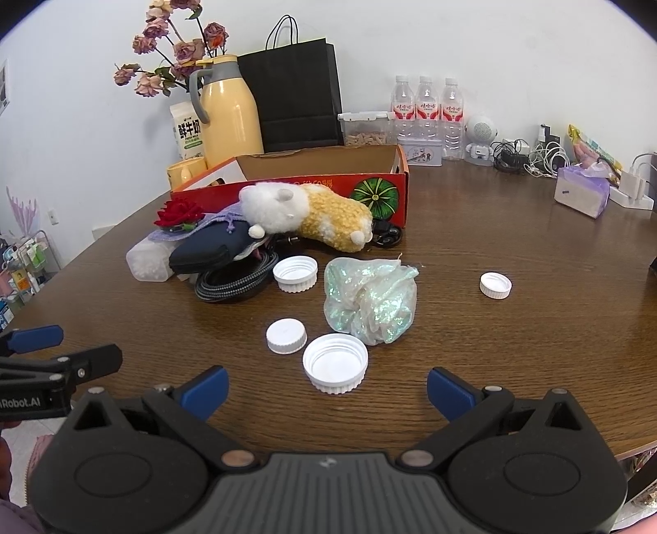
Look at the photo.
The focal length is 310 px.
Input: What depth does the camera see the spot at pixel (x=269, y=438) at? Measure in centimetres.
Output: Looks like 16.1 cm.
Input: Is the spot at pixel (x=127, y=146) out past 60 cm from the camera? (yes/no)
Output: Yes
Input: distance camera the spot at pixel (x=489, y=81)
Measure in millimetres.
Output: 569 mm.
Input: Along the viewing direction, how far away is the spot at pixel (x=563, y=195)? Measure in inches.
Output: I'd estimate 16.5 in.
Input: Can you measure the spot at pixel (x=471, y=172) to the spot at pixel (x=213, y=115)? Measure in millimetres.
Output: Close to 579 mm.
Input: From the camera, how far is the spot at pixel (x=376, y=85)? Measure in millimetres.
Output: About 652 mm.
